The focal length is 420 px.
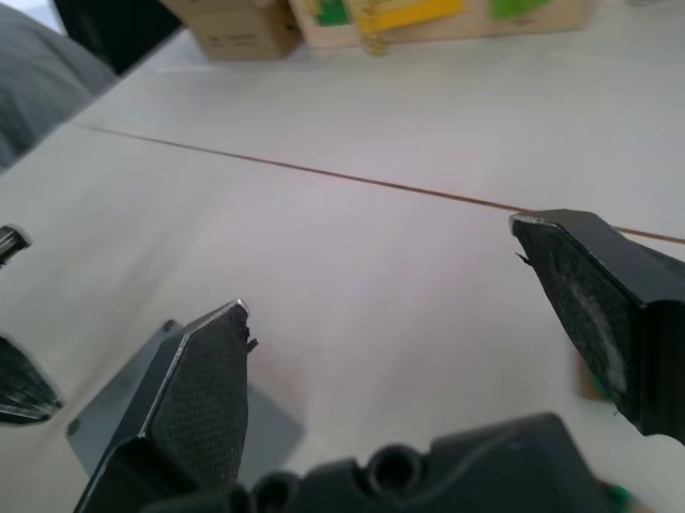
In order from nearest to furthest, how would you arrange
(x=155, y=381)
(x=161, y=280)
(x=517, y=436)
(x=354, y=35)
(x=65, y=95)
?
(x=517, y=436) < (x=155, y=381) < (x=161, y=280) < (x=354, y=35) < (x=65, y=95)

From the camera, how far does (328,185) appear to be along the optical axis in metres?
0.297

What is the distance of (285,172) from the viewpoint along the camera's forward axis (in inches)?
12.47

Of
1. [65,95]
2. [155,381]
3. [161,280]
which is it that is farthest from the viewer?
[65,95]

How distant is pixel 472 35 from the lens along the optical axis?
36.2 cm

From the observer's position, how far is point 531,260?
0.315 feet

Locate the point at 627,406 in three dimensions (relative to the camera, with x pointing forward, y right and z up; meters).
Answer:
(0.068, 0.046, -0.025)

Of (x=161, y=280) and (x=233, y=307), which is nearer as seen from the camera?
(x=233, y=307)

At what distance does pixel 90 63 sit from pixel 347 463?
961mm

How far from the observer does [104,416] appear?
20.1 cm

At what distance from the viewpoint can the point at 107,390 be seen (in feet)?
0.704

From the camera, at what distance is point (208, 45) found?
1.698ft

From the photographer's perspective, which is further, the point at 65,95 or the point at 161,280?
the point at 65,95

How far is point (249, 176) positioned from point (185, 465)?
0.278 metres

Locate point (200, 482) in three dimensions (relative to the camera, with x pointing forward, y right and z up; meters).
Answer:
(0.067, -0.023, -0.036)

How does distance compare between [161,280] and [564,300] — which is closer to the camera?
[564,300]

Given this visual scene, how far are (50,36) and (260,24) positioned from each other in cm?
56.4

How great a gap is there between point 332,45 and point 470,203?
285 millimetres

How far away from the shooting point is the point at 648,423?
6.6cm

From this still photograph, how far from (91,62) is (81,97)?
0.079 metres

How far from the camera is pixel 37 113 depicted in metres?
0.741

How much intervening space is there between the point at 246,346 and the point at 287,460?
98mm

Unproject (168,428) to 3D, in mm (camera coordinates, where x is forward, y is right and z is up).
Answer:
(65, -27, -27)
